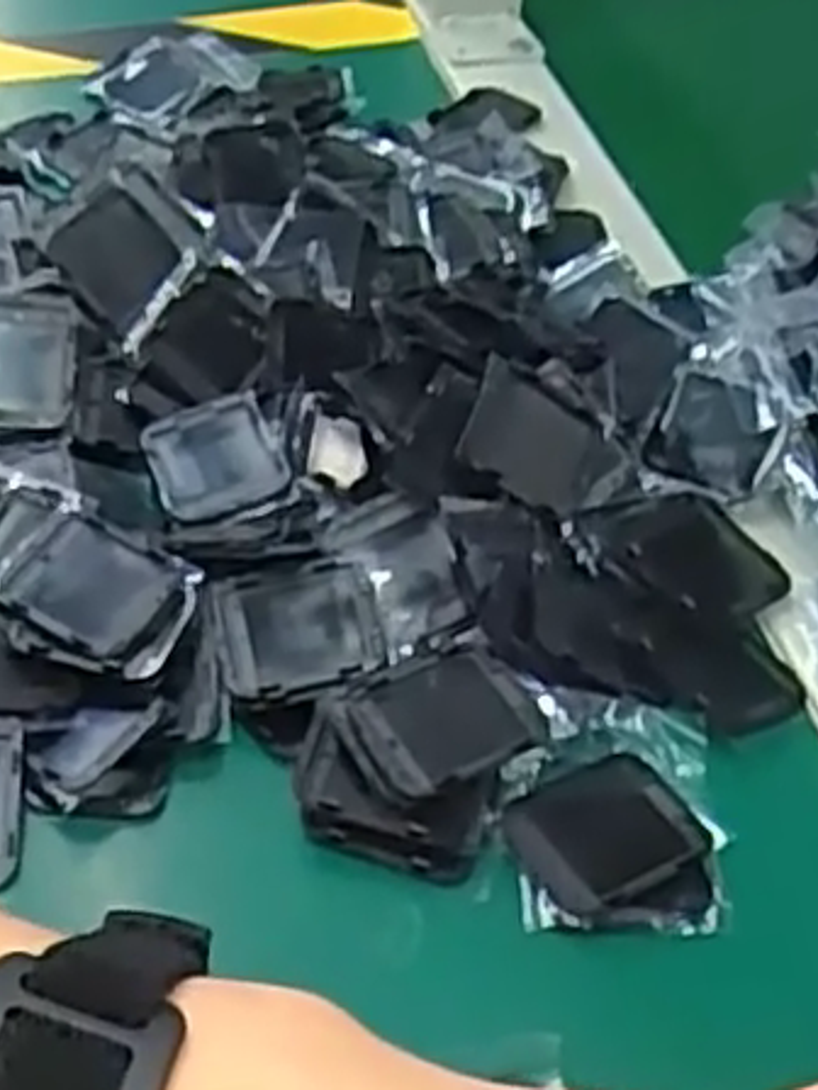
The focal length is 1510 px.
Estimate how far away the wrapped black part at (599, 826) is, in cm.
33.9
